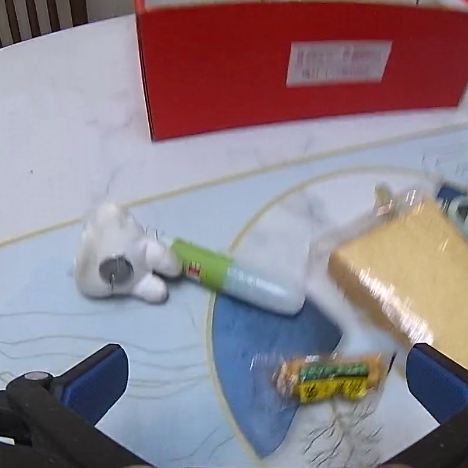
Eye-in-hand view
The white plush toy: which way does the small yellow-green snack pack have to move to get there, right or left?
left

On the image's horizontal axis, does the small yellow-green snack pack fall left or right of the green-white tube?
right

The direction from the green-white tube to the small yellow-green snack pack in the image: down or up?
down

